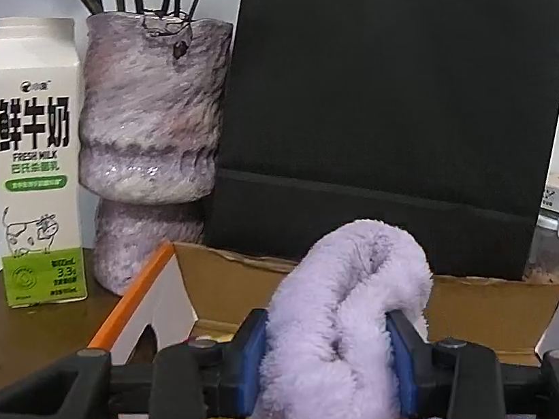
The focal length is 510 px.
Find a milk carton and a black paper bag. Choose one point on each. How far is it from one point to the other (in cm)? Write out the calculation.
Milk carton: at (33, 60), depth ≈ 32.5 cm
Black paper bag: at (397, 75), depth ≈ 36.1 cm
Difference across the image ≈ 27.1 cm
Depth difference = 36.1 - 32.5 = 3.6 cm
Distance = sqrt(difference across the image^2 + depth difference^2) = sqrt(27.1^2 + 3.6^2) = 27.3 cm
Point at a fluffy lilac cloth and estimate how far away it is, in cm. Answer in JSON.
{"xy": [329, 398], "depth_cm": 10.9}
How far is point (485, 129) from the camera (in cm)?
36.2
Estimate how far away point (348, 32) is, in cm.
35.6
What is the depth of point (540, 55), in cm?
34.0
